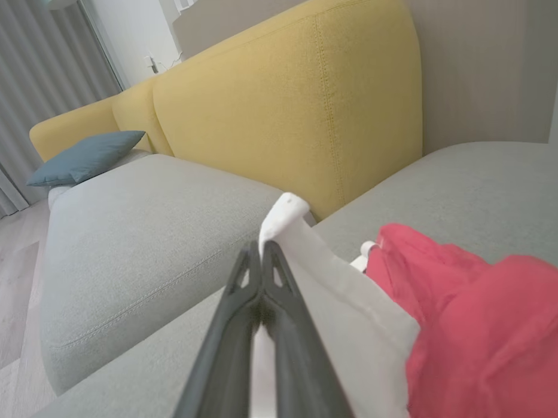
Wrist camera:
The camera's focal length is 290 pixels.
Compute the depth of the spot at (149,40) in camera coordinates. That's 71.7 in.
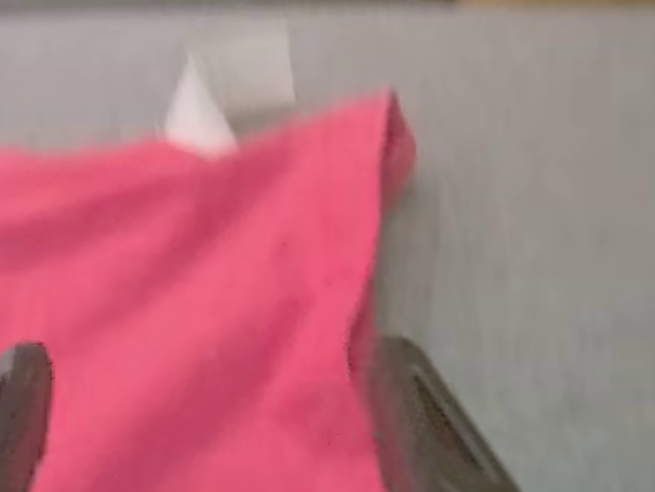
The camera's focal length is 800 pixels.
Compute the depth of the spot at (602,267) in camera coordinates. That's 9.0 in.
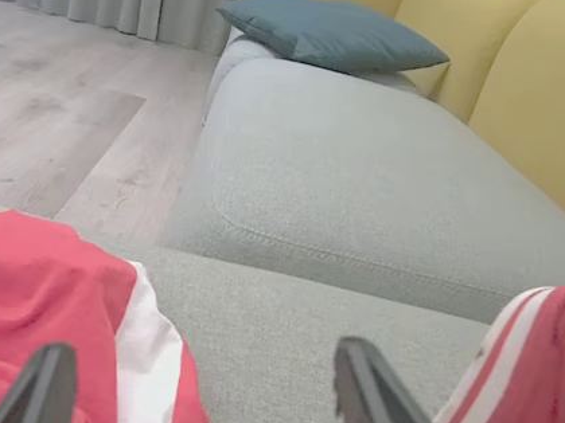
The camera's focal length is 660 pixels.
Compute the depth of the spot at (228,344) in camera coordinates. That's 14.6 in.
